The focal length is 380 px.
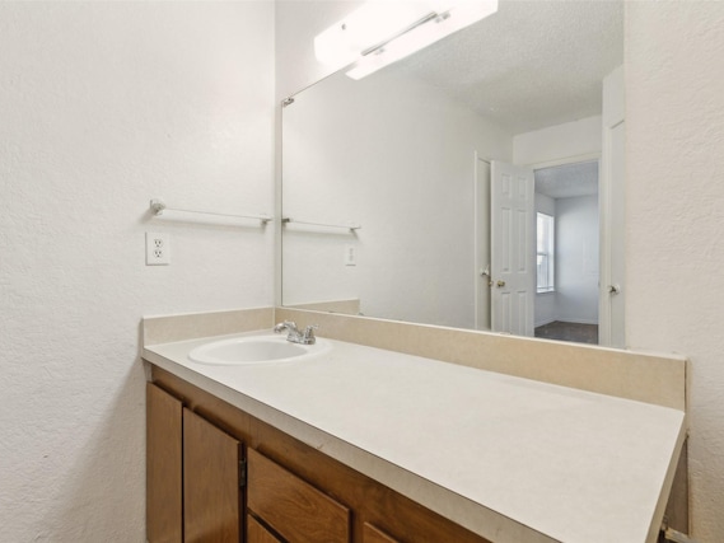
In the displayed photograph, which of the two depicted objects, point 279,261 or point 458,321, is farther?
point 279,261

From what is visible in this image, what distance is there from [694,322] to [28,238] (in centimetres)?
169

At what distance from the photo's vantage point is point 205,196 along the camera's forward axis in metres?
1.52

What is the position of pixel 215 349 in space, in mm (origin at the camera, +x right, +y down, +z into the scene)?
(-507, 270, 1357)

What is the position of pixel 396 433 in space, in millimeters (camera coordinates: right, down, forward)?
(57, 267, 631)

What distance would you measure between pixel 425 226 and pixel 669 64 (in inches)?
28.1

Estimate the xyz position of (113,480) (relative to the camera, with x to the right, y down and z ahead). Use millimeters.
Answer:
(-828, 698, 1319)

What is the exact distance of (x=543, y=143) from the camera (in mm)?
998

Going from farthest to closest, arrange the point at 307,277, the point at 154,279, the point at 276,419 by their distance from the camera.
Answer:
the point at 307,277 → the point at 154,279 → the point at 276,419

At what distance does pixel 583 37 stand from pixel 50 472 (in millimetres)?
1911

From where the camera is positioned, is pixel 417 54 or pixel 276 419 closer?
pixel 276 419

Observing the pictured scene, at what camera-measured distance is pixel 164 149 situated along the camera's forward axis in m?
1.42

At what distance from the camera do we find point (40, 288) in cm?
118

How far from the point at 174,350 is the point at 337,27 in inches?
49.8

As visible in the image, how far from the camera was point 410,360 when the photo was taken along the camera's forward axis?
44.6 inches

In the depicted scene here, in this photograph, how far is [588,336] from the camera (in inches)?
34.6

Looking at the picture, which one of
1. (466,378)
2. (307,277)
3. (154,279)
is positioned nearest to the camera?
(466,378)

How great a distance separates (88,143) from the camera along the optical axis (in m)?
1.26

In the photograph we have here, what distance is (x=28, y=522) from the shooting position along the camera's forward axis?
45.9 inches

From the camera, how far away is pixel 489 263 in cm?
111

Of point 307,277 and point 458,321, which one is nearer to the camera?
point 458,321

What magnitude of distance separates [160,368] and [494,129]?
129 centimetres

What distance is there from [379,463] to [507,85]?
3.42 feet
